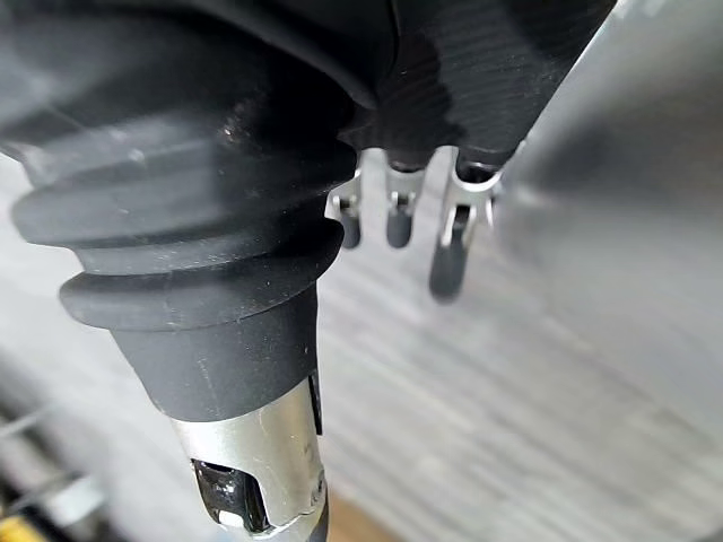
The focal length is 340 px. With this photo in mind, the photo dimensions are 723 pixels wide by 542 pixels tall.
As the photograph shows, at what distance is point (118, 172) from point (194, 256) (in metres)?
0.015

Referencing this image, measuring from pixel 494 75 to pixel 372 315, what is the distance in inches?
25.24

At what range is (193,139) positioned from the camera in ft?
0.138

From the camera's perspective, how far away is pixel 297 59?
0.044 meters

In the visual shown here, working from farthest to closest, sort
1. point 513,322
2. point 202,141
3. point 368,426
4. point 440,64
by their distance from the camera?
1. point 368,426
2. point 513,322
3. point 440,64
4. point 202,141

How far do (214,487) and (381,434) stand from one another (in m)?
0.828

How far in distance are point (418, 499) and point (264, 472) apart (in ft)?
3.214

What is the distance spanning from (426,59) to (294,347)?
0.059 meters

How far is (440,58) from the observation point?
0.201ft

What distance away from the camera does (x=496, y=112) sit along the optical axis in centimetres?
7.3

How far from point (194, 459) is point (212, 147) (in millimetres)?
69

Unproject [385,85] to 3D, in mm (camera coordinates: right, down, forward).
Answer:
(6, -38, 65)

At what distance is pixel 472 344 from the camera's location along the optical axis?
0.648 metres

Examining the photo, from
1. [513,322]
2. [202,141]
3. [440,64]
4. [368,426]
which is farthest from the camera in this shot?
[368,426]

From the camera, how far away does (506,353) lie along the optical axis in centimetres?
63.3

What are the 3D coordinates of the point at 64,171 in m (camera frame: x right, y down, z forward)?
(-0.039, -0.015, 0.046)

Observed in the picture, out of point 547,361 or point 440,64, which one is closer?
point 440,64

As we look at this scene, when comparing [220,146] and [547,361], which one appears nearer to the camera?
[220,146]

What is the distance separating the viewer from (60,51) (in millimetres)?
34

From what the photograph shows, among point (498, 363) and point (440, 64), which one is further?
point (498, 363)

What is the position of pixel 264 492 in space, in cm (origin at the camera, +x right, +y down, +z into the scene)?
(-2.1, 4.9, 8.1)

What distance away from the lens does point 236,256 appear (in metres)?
0.053

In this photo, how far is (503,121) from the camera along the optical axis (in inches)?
2.92
